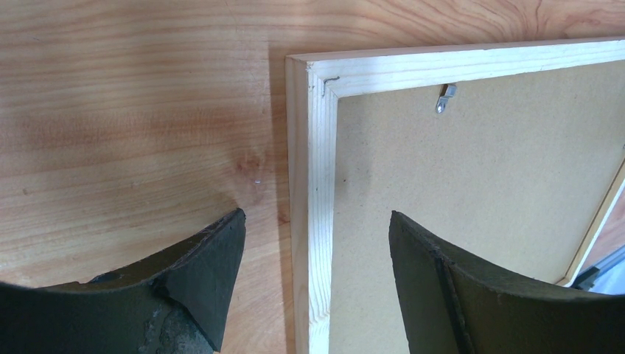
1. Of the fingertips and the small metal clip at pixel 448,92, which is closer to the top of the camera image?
the small metal clip at pixel 448,92
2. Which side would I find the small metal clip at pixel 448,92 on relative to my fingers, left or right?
right
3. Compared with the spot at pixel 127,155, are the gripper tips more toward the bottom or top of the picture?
bottom
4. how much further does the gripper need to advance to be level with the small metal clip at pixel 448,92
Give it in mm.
63
